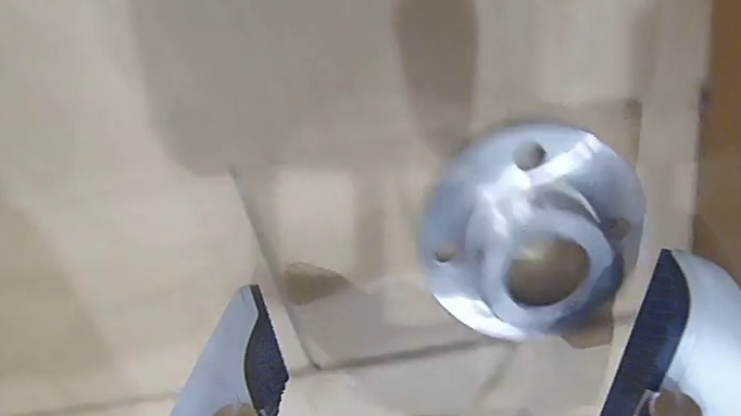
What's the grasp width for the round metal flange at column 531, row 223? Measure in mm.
55 millimetres
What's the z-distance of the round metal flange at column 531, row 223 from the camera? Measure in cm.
12.6 centimetres
